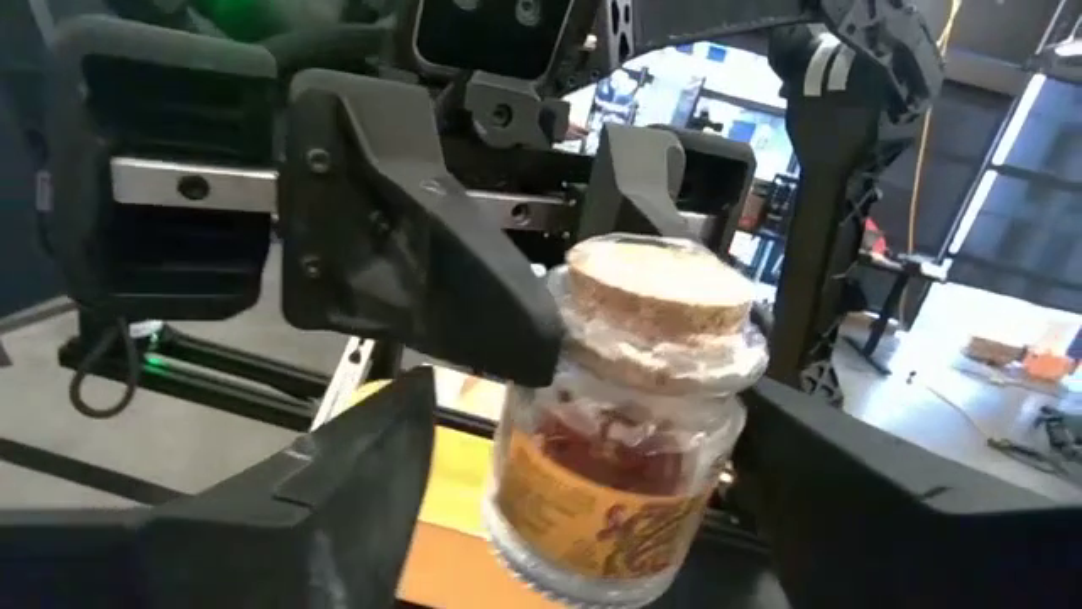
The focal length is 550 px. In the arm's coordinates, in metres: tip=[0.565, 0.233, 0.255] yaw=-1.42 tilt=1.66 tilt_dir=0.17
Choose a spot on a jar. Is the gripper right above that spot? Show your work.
Jar: at (634, 422)
Where the gripper would land: (592, 394)
Gap right in the picture ≈ 0.001 m
Gap up in the picture ≈ -0.028 m
Picture right, in the arm's axes = (cos(yaw), sin(yaw)) = (cos(-1.42), sin(-1.42)) = (0.150, -0.989)
Picture up, in the arm's axes = (-sin(yaw), cos(yaw)) = (0.989, 0.150)
Move = gap right · picture right + gap up · picture up = 0.001 · (0.150, -0.989) + (-0.028) · (0.989, 0.150) = (-0.028, -0.005) m
New position = tip + move = (0.565, 0.233) + (-0.028, -0.005) = (0.537, 0.228) m
Length of the move = √((-0.028)² + (-0.005)²) = 0.028 m
Lined up (within 0.02 m)? 0.028 ≥ 0.02, so no
